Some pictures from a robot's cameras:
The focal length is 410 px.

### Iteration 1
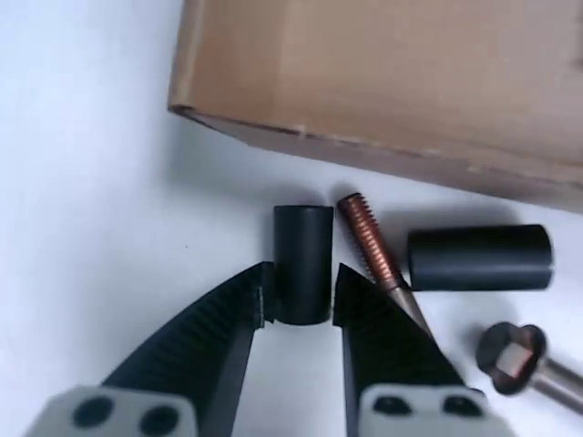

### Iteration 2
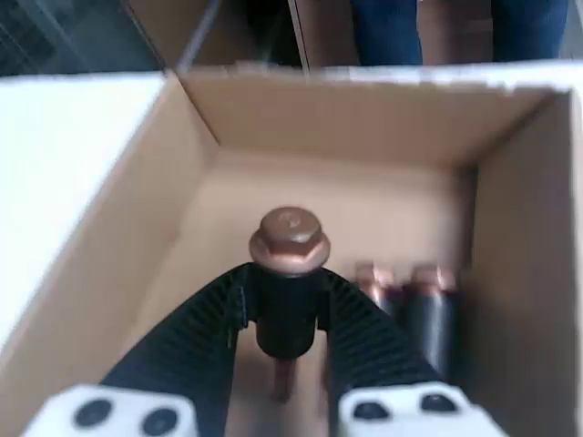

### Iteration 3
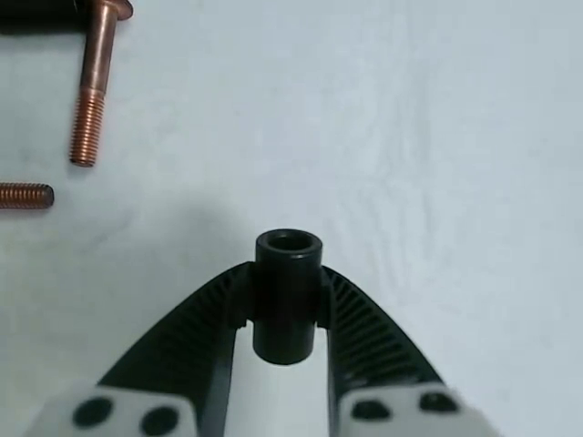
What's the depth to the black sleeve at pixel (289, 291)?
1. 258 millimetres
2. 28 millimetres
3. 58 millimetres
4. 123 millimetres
4
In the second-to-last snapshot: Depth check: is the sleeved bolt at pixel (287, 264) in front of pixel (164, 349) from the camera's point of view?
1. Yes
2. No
2
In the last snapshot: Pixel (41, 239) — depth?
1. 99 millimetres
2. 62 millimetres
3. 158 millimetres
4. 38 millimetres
3
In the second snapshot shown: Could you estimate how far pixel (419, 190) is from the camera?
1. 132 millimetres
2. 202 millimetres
2
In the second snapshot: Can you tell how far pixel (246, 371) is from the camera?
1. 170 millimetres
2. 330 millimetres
1
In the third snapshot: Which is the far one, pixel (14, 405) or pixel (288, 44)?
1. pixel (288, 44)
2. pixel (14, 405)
1
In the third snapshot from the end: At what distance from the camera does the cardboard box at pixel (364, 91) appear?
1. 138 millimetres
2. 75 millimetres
1
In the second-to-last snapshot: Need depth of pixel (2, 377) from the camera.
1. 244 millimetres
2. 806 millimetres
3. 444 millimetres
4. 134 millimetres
4
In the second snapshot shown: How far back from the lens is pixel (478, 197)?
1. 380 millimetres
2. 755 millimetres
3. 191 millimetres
3
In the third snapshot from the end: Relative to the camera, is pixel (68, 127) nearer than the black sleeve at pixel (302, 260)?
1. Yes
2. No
2
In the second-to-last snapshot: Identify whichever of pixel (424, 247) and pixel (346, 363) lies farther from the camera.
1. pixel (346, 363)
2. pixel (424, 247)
2
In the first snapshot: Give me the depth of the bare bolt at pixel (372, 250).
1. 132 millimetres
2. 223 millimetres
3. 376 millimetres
1
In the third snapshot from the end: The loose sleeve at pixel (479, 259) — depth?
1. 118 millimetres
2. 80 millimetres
1
